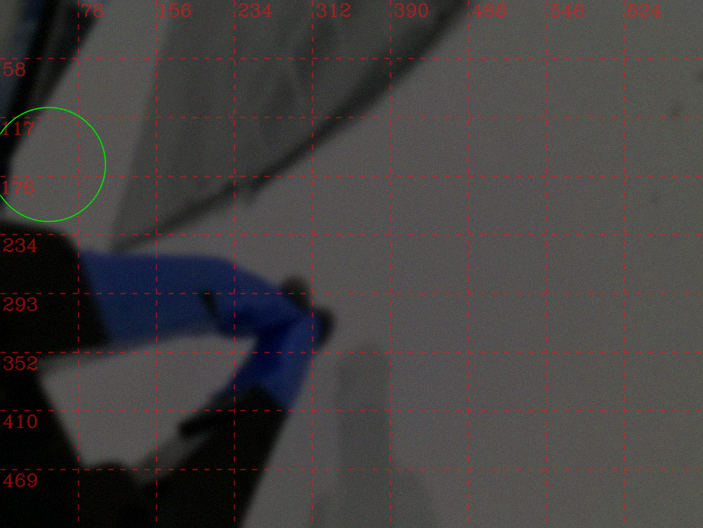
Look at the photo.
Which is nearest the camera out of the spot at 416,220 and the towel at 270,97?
spot at 416,220
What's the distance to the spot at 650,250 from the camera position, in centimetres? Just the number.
11.4
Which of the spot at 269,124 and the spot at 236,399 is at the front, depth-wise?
spot at 236,399
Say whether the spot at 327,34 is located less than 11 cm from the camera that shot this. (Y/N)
N
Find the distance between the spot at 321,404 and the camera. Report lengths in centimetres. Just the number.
17.3
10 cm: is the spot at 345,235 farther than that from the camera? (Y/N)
Y
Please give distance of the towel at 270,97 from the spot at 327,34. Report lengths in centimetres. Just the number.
4.3
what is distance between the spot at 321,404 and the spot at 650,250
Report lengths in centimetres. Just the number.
11.0
